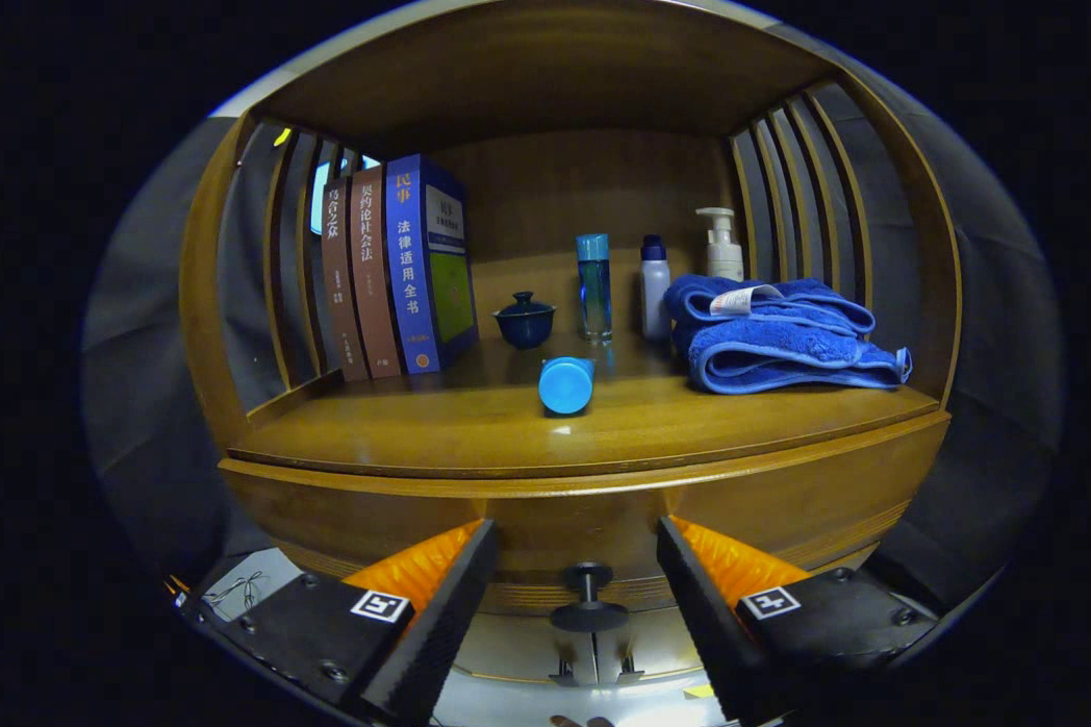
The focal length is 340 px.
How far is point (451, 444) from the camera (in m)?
0.169
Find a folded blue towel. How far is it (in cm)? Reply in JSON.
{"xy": [779, 333], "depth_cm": 18.7}
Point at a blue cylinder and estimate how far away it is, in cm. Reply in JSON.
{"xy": [566, 383], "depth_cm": 19.3}
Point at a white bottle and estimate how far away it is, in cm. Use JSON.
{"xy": [655, 286], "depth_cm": 35.8}
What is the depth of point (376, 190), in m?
0.244
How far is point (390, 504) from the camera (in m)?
0.130
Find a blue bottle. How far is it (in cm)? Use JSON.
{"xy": [592, 286], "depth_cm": 36.7}
